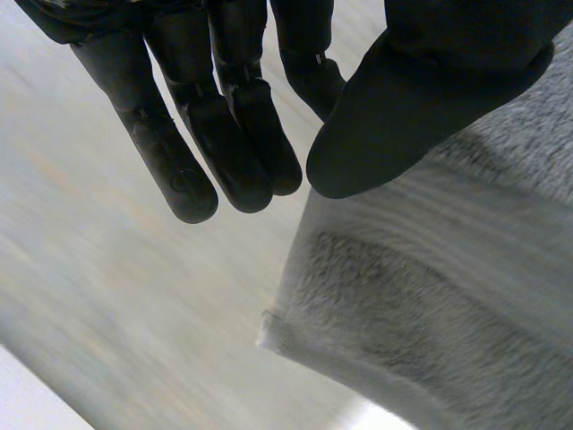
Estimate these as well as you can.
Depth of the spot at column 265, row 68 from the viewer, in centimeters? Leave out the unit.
59.1

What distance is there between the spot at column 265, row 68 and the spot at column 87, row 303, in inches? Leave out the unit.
18.4

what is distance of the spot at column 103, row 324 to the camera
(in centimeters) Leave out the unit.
52.0

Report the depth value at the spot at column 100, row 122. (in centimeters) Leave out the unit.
55.0

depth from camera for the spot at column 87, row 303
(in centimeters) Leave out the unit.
52.1

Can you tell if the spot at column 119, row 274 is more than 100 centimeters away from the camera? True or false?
False

